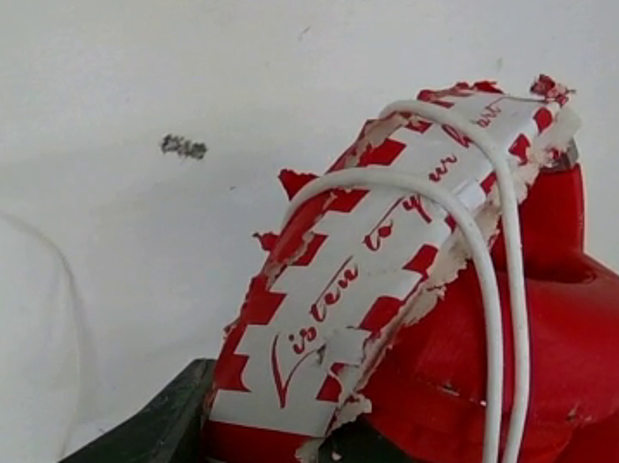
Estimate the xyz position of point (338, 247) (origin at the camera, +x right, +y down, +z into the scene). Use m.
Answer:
(0.005, 0.003, 0.113)

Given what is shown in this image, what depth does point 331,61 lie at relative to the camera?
47.2 centimetres

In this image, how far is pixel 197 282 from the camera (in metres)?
0.427

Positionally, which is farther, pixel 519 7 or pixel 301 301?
pixel 519 7

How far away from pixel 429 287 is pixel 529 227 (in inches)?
2.51

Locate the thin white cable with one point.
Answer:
[497,317]

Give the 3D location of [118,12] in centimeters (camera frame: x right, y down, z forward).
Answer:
(-11.2, -12.7, 40.7)

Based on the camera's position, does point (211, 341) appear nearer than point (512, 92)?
Yes

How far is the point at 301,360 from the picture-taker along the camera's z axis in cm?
10.4

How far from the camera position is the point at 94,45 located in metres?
0.400

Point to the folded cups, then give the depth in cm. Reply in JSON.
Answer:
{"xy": [548, 351], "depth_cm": 13.0}

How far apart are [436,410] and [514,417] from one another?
0.049 ft

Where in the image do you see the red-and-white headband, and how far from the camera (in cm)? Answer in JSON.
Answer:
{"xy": [332, 299], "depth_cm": 10.8}

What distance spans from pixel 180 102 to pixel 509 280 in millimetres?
332

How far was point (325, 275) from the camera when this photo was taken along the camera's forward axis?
0.111 m

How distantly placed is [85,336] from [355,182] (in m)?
0.316

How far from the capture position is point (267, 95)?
1.478ft

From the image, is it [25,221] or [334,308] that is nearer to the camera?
[334,308]

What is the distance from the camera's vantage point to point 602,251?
596 mm

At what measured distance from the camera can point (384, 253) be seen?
0.366 ft
